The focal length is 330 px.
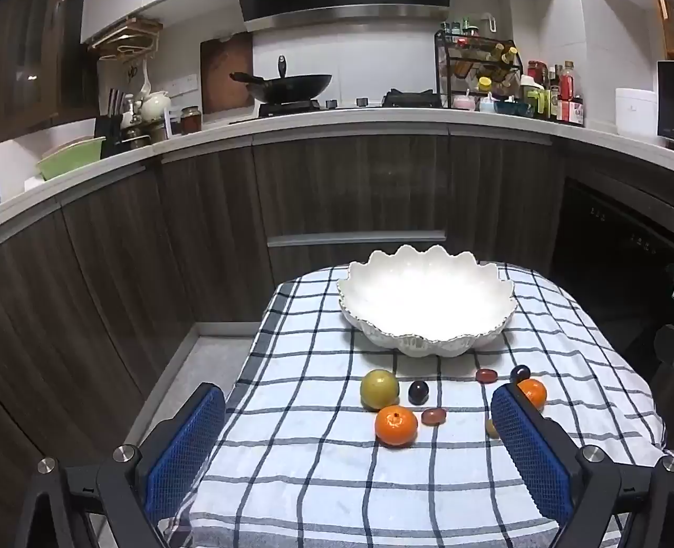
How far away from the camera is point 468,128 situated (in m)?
0.832

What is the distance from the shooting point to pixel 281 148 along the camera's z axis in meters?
0.913

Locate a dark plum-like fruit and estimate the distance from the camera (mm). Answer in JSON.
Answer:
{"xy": [419, 392], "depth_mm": 360}

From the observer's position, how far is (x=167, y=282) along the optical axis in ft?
3.491

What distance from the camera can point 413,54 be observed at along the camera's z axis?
1178mm

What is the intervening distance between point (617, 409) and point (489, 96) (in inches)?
44.99

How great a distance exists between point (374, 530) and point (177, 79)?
1.797 meters

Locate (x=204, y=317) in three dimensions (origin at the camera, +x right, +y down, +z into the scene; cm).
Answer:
(-54.2, 17.1, 123.8)

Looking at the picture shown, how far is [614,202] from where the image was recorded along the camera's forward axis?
58.3cm

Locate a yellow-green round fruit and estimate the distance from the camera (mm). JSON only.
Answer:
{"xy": [379, 388], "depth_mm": 350}

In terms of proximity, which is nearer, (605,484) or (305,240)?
(605,484)

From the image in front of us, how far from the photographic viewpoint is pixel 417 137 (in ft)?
2.840

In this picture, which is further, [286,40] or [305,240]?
[286,40]

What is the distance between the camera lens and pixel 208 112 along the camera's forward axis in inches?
52.85

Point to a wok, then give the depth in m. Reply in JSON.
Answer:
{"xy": [291, 86], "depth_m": 0.994}

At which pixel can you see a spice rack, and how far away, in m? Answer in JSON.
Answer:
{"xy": [478, 66], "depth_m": 1.047}

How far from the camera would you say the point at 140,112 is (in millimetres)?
1196

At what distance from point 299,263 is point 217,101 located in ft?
3.068

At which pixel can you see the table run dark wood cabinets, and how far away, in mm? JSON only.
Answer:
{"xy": [352, 188], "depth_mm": 957}

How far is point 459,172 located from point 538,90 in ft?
1.776

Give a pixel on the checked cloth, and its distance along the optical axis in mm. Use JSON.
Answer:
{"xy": [309, 504], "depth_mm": 255}

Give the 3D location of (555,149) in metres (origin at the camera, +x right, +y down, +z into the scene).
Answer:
(0.689, -0.415, 0.812)

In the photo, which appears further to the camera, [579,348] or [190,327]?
[190,327]
